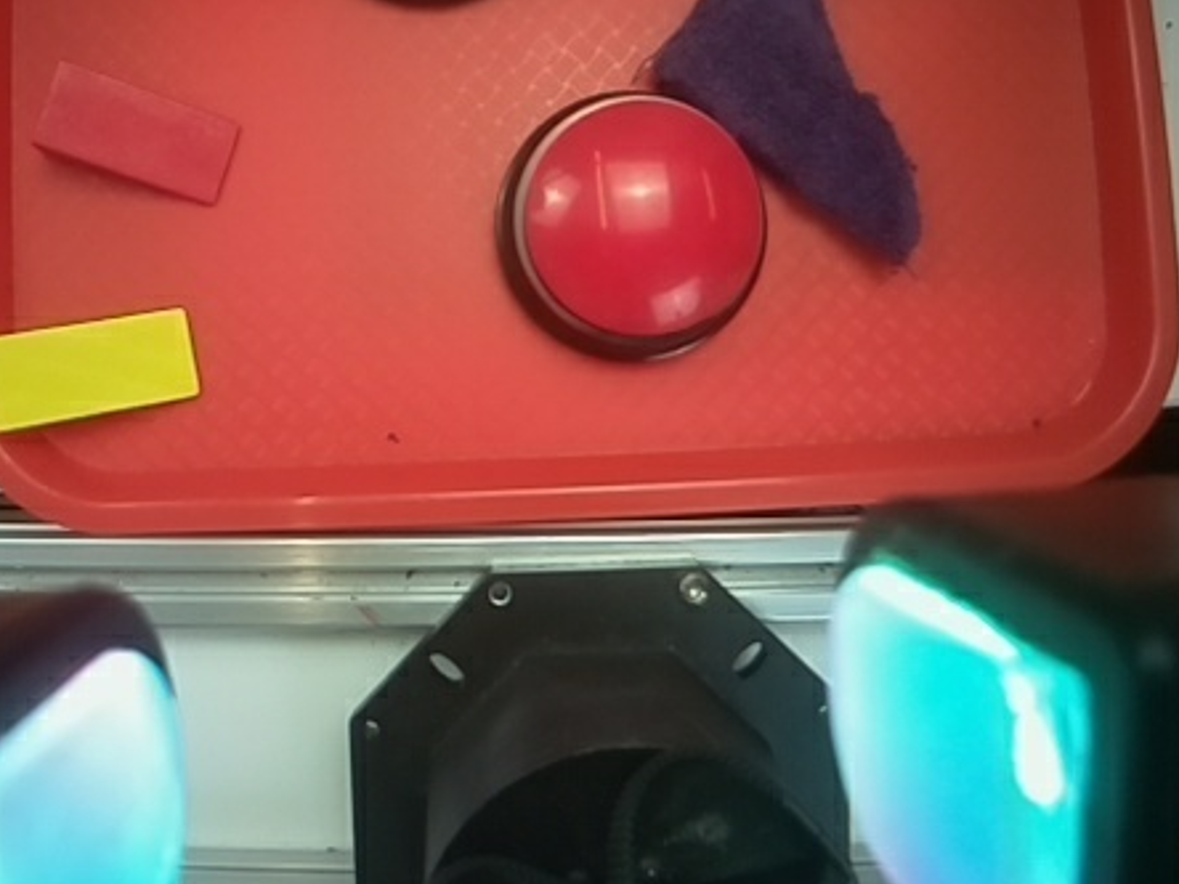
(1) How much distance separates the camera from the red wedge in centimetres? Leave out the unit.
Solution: 28.4
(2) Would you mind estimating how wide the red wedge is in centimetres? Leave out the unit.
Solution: 2.9
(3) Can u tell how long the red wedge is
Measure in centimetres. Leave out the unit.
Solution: 6.1
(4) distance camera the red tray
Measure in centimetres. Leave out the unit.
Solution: 29.6
